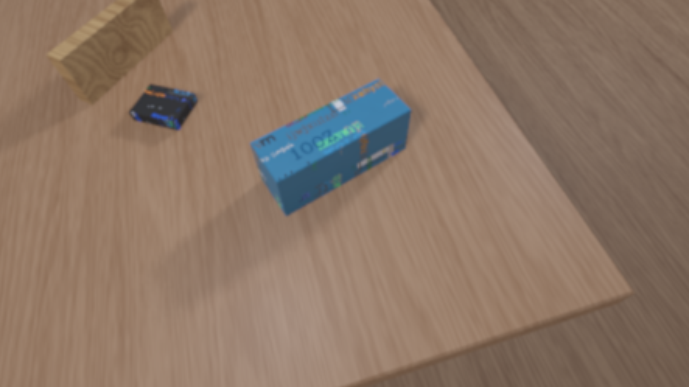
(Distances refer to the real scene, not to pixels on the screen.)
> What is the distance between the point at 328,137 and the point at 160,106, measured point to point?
19.7 cm
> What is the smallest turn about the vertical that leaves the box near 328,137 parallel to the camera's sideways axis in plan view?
33°
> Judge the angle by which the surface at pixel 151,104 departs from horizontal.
0°
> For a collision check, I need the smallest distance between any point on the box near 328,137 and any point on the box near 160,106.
10.9 cm
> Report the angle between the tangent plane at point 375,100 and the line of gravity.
90°
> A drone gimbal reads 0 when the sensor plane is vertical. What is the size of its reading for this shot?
59°
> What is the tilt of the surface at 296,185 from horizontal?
90°
